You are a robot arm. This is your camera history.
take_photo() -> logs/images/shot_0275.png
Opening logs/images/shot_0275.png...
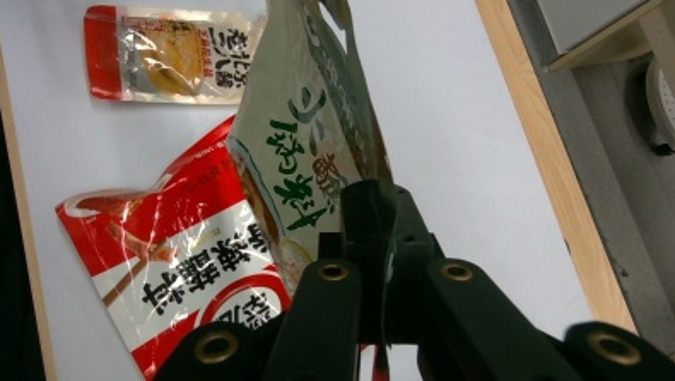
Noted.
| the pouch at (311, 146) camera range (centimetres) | 12 |
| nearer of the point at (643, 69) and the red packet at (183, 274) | red packet at (183, 274) |
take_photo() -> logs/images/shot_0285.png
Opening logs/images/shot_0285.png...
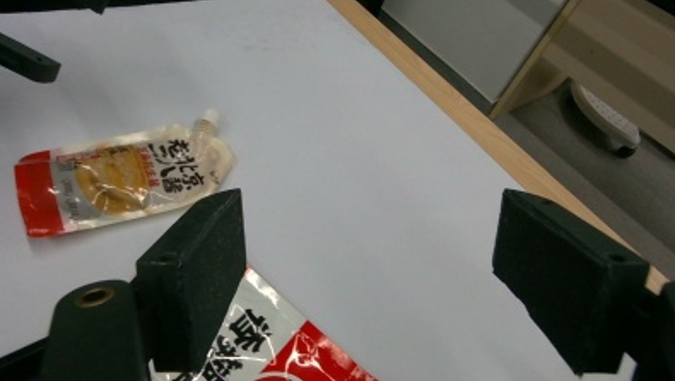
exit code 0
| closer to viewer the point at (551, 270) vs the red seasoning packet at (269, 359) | point at (551, 270) |
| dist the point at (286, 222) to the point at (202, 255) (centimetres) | 26 |
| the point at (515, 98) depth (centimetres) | 152 |
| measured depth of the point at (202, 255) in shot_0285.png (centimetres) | 7 |
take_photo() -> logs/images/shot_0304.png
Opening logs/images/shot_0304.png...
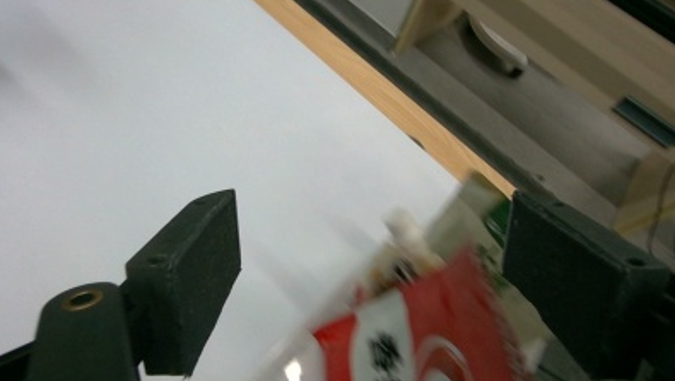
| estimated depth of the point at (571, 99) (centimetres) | 180 |
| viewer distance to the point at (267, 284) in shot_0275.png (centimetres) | 30 |
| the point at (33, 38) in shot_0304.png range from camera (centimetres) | 42 |
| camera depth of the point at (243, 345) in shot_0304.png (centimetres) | 31 |
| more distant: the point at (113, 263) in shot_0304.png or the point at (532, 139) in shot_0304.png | point at (532, 139) in shot_0304.png |
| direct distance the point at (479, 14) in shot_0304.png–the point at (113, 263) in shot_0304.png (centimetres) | 144 |
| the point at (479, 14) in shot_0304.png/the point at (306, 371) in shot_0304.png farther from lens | point at (479, 14) in shot_0304.png |
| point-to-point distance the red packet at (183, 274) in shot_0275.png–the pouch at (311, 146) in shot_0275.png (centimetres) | 21 |
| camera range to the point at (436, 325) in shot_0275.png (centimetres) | 7 |
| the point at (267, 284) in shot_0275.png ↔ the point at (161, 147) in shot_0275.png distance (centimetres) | 14 |
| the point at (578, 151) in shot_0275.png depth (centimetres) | 138 |
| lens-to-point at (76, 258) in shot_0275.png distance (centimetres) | 27 |
